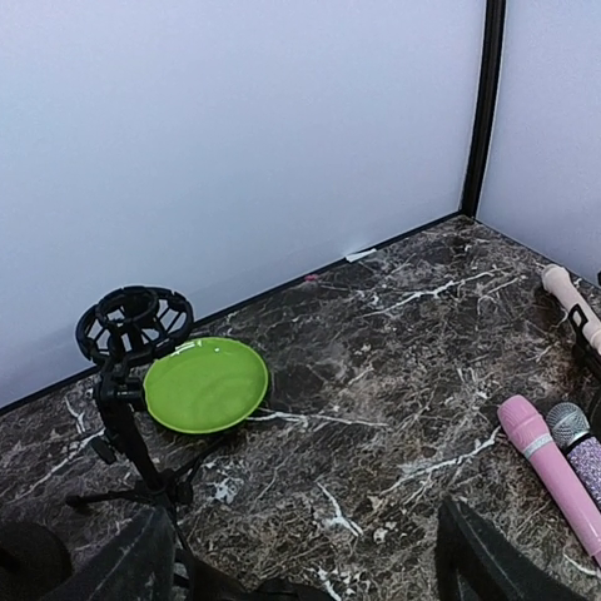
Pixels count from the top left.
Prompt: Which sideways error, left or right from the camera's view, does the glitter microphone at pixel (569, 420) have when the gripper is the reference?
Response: right

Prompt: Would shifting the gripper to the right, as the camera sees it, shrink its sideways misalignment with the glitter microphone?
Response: yes

